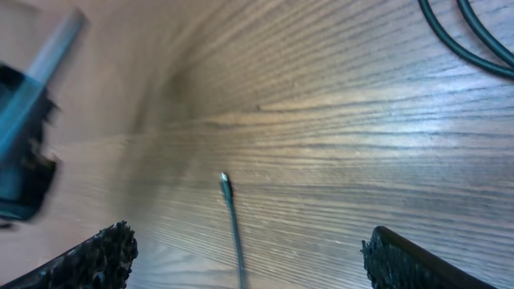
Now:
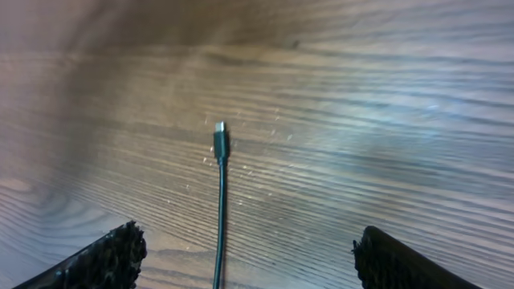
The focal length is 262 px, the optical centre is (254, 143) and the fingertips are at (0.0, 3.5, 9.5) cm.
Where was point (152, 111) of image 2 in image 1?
[181, 170]
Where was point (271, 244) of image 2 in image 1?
[273, 259]
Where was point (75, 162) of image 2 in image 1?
[144, 213]
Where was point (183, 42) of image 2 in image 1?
[189, 116]
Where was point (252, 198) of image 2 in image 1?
[254, 226]
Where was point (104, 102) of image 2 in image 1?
[152, 167]
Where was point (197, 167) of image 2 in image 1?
[216, 207]
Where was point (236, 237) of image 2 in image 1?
[249, 256]
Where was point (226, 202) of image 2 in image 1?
[238, 231]
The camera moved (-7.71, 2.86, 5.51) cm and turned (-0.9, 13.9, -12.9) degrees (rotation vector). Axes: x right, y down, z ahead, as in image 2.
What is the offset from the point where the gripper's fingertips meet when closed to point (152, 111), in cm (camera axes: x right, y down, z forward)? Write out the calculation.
In image 1: (181, 170)
Lens distortion: small
Corrected for the turn = (181, 170) rotated by (0.9, -13.9, 12.9) degrees = (102, 142)
Shift in x = 102 - 152 = -50 px
Pixels from centre = 102 - 254 = -152 px
Depth = (focal length · move right - pixels from centre · move ahead) / shift = (262 · (-7.71) - (-152) · 5.51) / (-50) = (-2020.02 - (-837.52)) / (-50) = -1182.5 / (-50) = 23.6 cm
Right of the camera = (x - centre x) · depth / focal length = (152 - 254) · 23.6 / 262 = -9.2 cm
Down from the camera = (y - centre y) · depth / focal length = (111 - 143) · 23.6 / 262 = -2.9 cm
Offset = (right, down, depth) - fingertips = (-9.2, -2.9, 23.6) - (0.0, 3.5, 9.5) = (-9.2, -6.4, 14.1) cm
If I closed now, would that point be between the fingertips? no
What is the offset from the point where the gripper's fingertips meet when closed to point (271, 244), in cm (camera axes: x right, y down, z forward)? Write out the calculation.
In image 1: (273, 259)
Lens distortion: small
Corrected for the turn = (273, 259) rotated by (0.9, -13.9, 12.9) degrees = (183, 251)
Shift in x = 183 - 271 = -88 px
Pixels from centre = 183 - 254 = -71 px
Depth = (focal length · move right - pixels from centre · move ahead) / shift = (262 · (-7.71) - (-71) · 5.51) / (-88) = (-2020.02 - (-391.21)) / (-88) = -1628.81 / (-88) = 18.5 cm
Right of the camera = (x - centre x) · depth / focal length = (271 - 254) · 18.5 / 262 = 1.2 cm
Down from the camera = (y - centre y) · depth / focal length = (244 - 143) · 18.5 / 262 = 7.1 cm
Offset = (right, down, depth) - fingertips = (1.2, 7.1, 18.5) - (0.0, 3.5, 9.5) = (1.2, 3.6, 9.0) cm
If I closed now, would that point be between the fingertips? no
